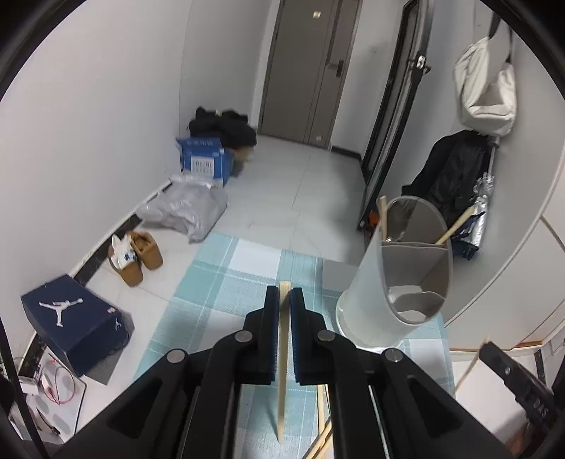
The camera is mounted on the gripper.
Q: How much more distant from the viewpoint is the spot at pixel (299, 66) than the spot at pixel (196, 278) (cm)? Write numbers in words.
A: one hundred forty-seven centimetres
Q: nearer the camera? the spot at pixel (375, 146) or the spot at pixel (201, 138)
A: the spot at pixel (201, 138)
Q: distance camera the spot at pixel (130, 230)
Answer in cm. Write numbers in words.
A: eighty-eight centimetres
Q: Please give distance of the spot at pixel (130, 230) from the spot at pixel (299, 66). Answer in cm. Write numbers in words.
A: two hundred twenty-three centimetres
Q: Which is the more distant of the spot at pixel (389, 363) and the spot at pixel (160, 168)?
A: the spot at pixel (160, 168)
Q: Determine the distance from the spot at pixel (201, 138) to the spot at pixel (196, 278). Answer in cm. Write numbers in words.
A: one hundred three centimetres
